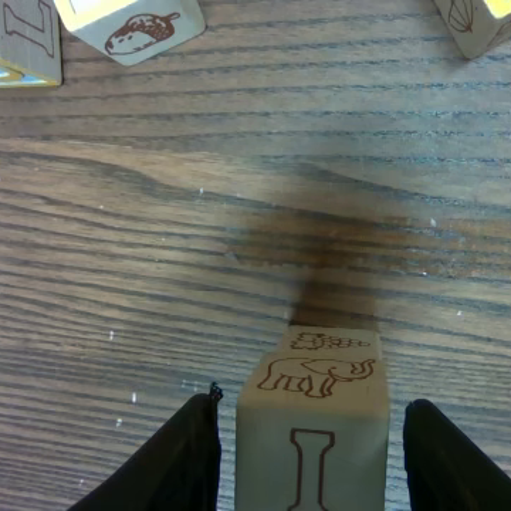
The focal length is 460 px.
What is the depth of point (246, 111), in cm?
14.6
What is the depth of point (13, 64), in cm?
12.9
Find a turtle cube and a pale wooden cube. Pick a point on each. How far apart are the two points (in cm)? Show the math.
Turtle cube: at (131, 29), depth ~ 12.7 cm
Pale wooden cube: at (484, 22), depth ~ 11.5 cm
Gap across the image ~ 9.4 cm
Depth gap = 12.7 - 11.5 = 1.2 cm
Total distance = sqrt(gap across the image**2 + depth gap**2) = sqrt(9.4**2 + 1.2**2) = 9.5 cm
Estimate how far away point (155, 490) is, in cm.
6.3
